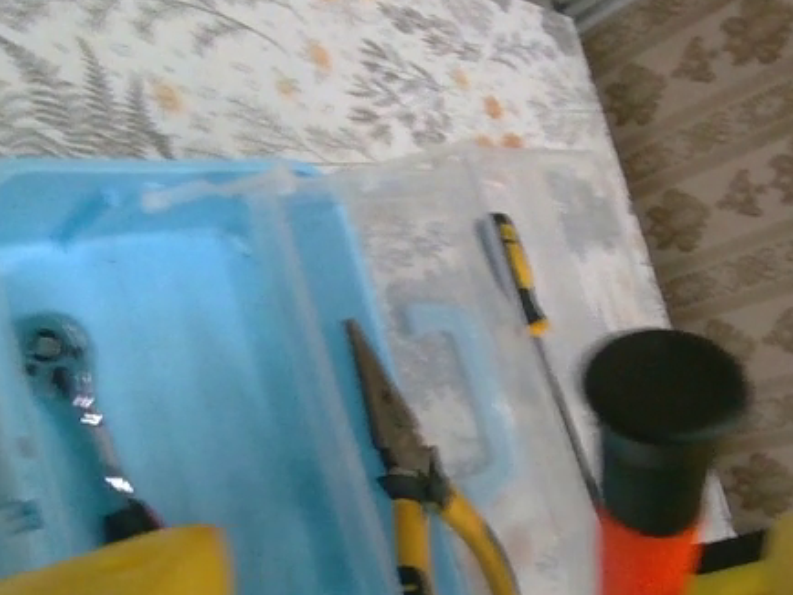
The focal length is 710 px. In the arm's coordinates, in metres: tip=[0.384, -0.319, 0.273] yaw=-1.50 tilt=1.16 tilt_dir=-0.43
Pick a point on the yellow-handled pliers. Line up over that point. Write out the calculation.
Yellow-handled pliers: at (415, 495)
Going straight down, the gripper lands at: (498, 555)
Error right in the image ≈ 0.127 m, after correcting for the viewing angle (in raw pixels, the point is left of the landing spot)
Error up in the image ≈ 0.050 m
Image right, in the arm's axes = (cos(yaw), sin(yaw)) = (cos(-1.50), sin(-1.50)) = (0.071, -0.997)
Image up, in the arm's axes = (-sin(yaw), cos(yaw)) = (0.997, 0.071)
Move = error right × image right + error up × image up = 0.127 × (0.071, -0.997) + 0.050 × (0.997, 0.071) = (0.059, -0.123) m
New position = tip + move = (0.384, -0.319) + (0.059, -0.123) = (0.443, -0.442) m
Distance to move = √(0.059² + (-0.123)²) = 0.136 m
Lined up before moving (within 0.02 m)? 0.136 ≥ 0.02, so no
